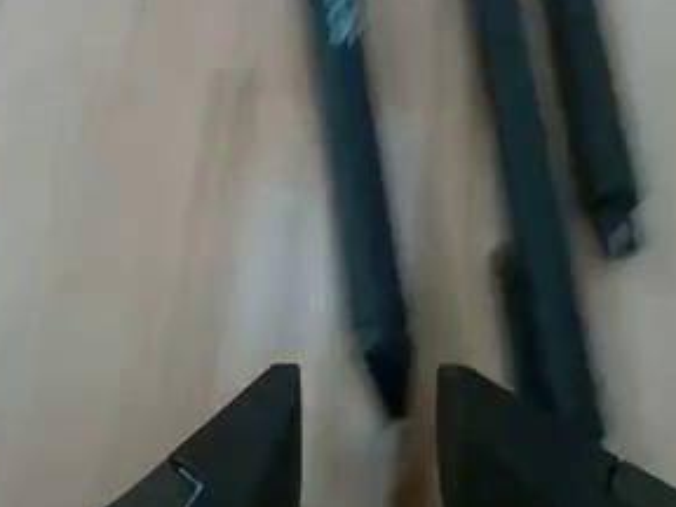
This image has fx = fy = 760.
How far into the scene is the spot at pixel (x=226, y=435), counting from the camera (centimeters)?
8.0 centimeters

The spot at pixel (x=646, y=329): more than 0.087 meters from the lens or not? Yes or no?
yes

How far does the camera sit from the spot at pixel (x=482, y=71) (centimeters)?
13.8 centimeters

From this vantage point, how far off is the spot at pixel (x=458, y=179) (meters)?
0.131 meters

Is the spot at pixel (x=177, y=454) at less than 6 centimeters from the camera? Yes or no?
no

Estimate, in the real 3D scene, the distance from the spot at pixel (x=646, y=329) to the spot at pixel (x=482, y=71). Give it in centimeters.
5.3 centimeters

